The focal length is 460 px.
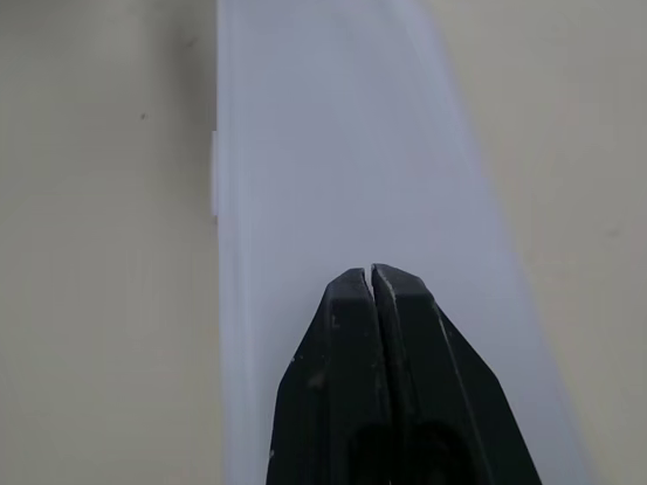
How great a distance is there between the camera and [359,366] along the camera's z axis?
65 mm

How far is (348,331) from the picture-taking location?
70mm

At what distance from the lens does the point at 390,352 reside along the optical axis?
0.226 feet

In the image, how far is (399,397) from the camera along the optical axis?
6.2cm

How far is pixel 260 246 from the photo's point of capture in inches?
4.32

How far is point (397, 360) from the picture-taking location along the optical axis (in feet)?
0.216

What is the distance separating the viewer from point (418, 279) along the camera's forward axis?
82 mm
